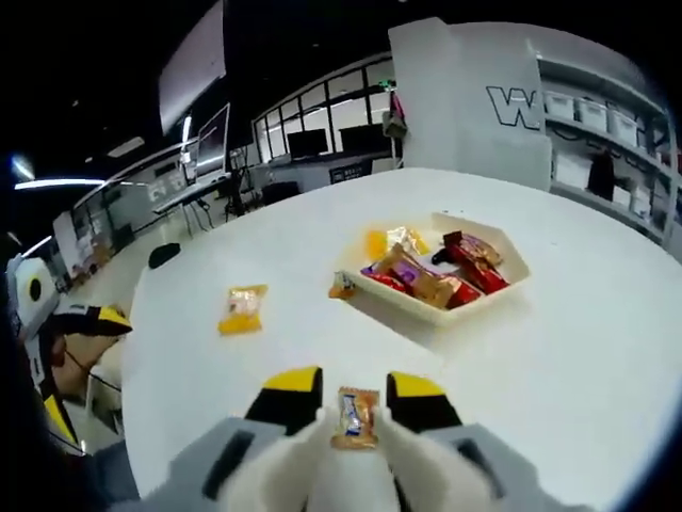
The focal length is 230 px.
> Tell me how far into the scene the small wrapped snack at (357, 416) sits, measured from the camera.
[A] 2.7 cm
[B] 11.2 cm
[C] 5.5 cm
[B]
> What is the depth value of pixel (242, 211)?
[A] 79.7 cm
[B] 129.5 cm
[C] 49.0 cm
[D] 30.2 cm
[A]
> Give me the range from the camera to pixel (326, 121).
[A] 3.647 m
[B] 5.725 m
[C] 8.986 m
[A]
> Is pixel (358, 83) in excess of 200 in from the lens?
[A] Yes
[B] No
[B]
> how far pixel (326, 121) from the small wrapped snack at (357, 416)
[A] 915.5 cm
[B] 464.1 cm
[B]
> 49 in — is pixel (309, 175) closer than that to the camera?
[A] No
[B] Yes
[A]
